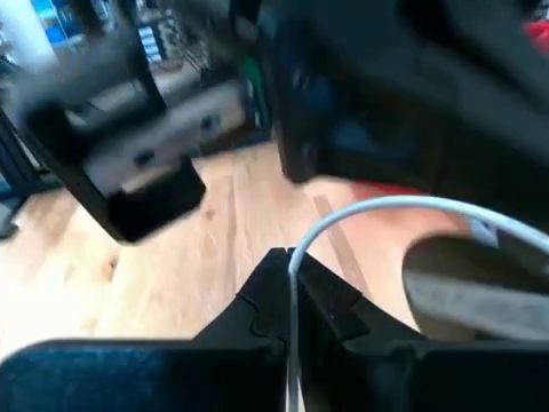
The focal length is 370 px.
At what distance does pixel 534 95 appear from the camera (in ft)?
0.233

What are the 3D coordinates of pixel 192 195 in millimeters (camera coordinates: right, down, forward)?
(-25, -3, 111)

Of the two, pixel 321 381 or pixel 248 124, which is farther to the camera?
pixel 248 124

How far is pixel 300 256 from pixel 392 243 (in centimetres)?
24.9

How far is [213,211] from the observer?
1.372ft

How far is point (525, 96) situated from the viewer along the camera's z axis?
0.072 meters

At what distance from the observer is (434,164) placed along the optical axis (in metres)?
0.084

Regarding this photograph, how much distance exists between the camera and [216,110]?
0.100 m

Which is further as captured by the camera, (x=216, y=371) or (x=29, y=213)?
(x=29, y=213)

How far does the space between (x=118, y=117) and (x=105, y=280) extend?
0.993 feet

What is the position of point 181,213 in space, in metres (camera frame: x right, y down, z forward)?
(-0.028, 0.002, 0.111)

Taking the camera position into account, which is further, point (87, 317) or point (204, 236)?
point (204, 236)

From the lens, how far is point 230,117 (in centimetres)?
10.3

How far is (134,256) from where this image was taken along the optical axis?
0.376 m

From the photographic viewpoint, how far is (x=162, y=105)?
96 millimetres

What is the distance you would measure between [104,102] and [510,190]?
0.304 ft
